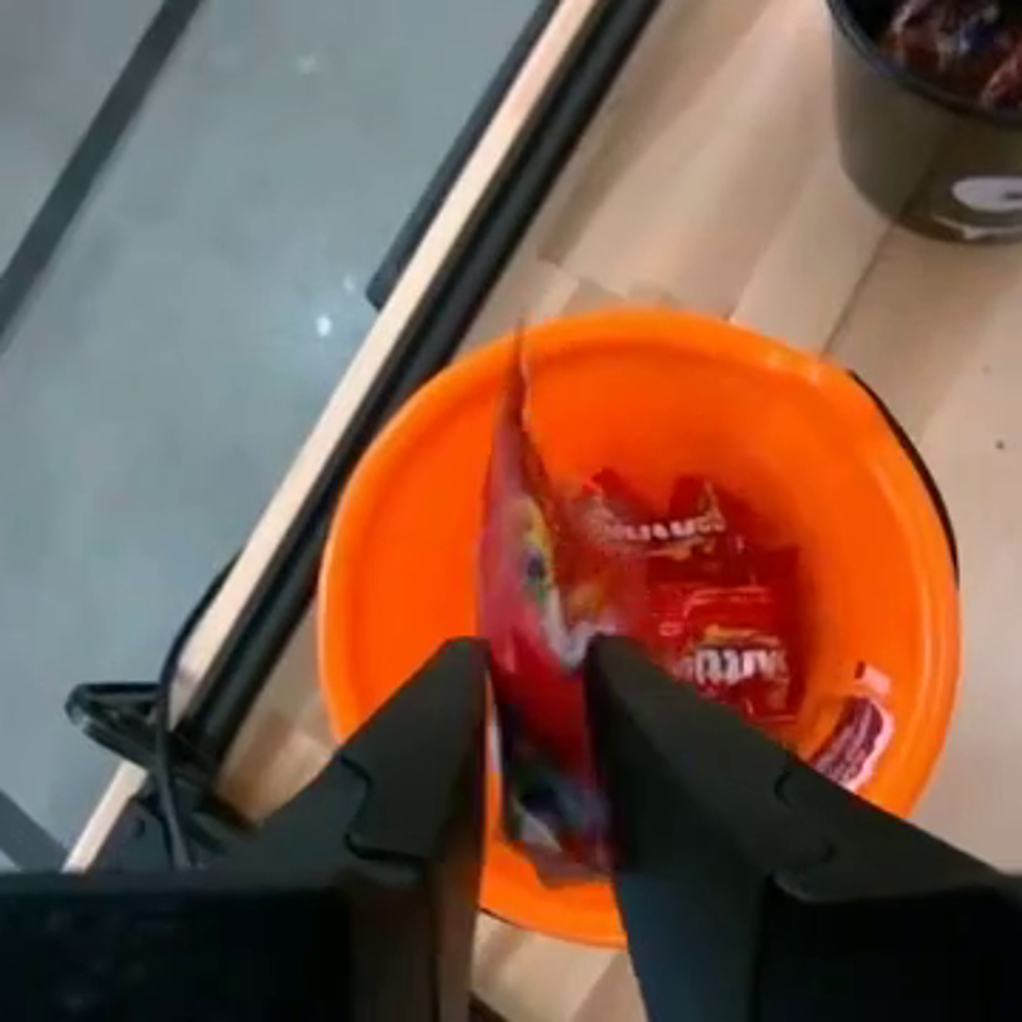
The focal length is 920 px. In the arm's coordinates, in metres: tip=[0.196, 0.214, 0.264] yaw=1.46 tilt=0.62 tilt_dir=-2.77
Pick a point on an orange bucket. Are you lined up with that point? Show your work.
Orange bucket: at (668, 396)
Where the gripper would land if lowered vertically: (539, 681)
Gap right in the image ≈ 0.003 m
Gap up in the image ≈ 0.088 m
Image right, in the arm's axes = (cos(yaw), sin(yaw)) = (cos(1.46), sin(1.46)) = (0.111, 0.994)
Image up, in the arm's axes = (-sin(yaw), cos(yaw)) = (-0.994, 0.111)
Move = gap right × image right + gap up × image up = 0.003 × (0.111, 0.994) + 0.088 × (-0.994, 0.111) = (-0.087, 0.013) m
New position = tip + move = (0.196, 0.214) + (-0.087, 0.013) = (0.109, 0.227) m
Length of the move = √((-0.087)² + 0.013²) = 0.088 m
Lined up (within 0.02 m)? 0.088 ≥ 0.02, so no
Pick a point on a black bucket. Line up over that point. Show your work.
Black bucket: at (986, 174)
Where the gripper would land if lowered vertically: (539, 681)
Gap right in the image ≈ 0.103 m
Gap up in the image ≈ 0.160 m
Image right, in the arm's axes = (cos(yaw), sin(yaw)) = (cos(1.46), sin(1.46)) = (0.111, 0.994)
Image up, in the arm's axes = (-sin(yaw), cos(yaw)) = (-0.994, 0.111)
Move = gap right × image right + gap up × image up = 0.103 × (0.111, 0.994) + 0.160 × (-0.994, 0.111) = (-0.148, 0.120) m
New position = tip + move = (0.196, 0.214) + (-0.148, 0.120) = (0.048, 0.334) m
Length of the move = √((-0.148)² + 0.120²) = 0.191 m
Lined up to begin with (within 0.02 m)? 0.191 ≥ 0.02, so no
